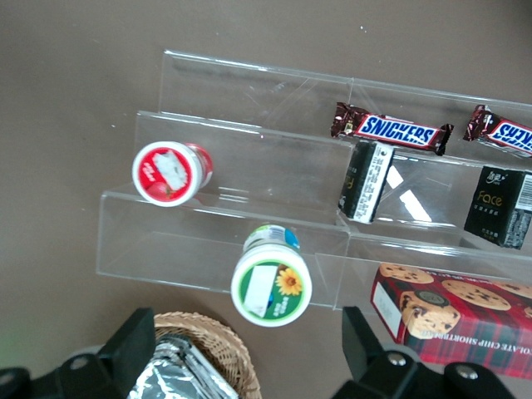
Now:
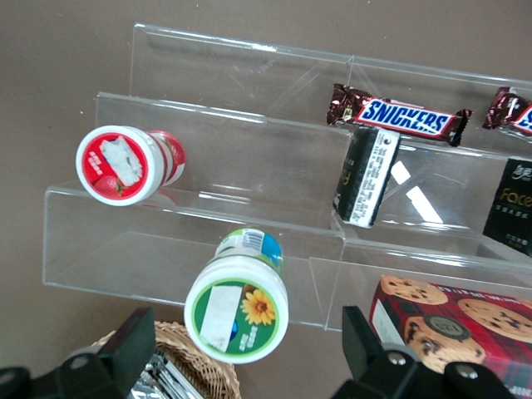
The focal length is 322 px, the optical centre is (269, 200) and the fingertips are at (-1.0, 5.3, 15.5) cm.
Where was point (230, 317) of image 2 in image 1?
[267, 290]
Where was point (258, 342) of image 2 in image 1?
[288, 309]
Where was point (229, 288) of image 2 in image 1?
[267, 267]
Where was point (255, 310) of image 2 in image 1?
[287, 284]
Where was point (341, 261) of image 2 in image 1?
[346, 253]
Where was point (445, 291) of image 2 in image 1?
[432, 274]
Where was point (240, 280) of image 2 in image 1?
[275, 261]
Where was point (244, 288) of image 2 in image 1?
[278, 267]
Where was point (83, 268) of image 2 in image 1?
[130, 259]
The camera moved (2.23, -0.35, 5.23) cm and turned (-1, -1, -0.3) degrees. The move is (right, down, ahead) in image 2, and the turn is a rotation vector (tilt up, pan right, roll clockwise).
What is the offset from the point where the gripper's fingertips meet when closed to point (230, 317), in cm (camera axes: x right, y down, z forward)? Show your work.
Match in image 1: (267, 290)
Lens distortion: small
Without the rotation = (267, 290) rotated by (1, 1, 0.3) degrees = (272, 284)
Shift in x = 272 - 230 = 42 px
Pixels from centre = 272 - 269 = 3 px
Depth = (focal length * move right - pixels from centre * move ahead) / shift = (322 * 2.23 - 3 * 5.23) / 42 = (718.06 - 15.69) / 42 = 702.37 / 42 = 16.7 cm
Right of the camera ~ -2.1 cm
Down from the camera ~ 6.2 cm
Offset = (right, down, depth) - fingertips = (-2.1, 6.2, 16.7) - (-1.0, 5.3, 15.5) = (-1.1, 0.9, 1.2) cm
Between the fingers? maybe
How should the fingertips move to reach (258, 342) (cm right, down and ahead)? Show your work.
Match in image 1: (288, 309)
Lens distortion: small
Without the rotation = (288, 309) rotated by (1, 1, 0.3) degrees = (293, 303)
Shift in y = 303 - 342 = -39 px
Pixels from centre = 303 - 200 = 103 px
Depth = (focal length * move down - pixels from centre * move ahead) / shift = (322 * (-0.35) - 103 * 5.23) / (-39) = (-112.7 - 538.69) / (-39) = -651.39 / (-39) = 16.7 cm
Right of the camera = (x - centre x) * depth / focal length = (258 - 269) * 16.7 / 322 = -0.6 cm
Down from the camera = (y - centre y) * depth / focal length = (342 - 200) * 16.7 / 322 = 7.4 cm
Offset = (right, down, depth) - fingertips = (-0.6, 7.4, 16.7) - (-1.0, 5.3, 15.5) = (0.4, 2.1, 1.2) cm
Between the fingers? no
